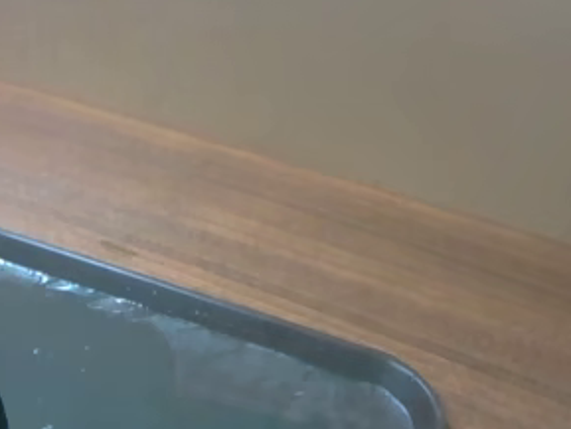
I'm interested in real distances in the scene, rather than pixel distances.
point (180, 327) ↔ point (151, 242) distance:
11.1 cm
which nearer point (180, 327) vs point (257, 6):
point (180, 327)
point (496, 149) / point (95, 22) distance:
45.0 cm
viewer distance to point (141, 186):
58.6 cm
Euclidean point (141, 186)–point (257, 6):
21.1 cm
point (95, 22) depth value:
70.8 cm
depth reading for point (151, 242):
50.5 cm
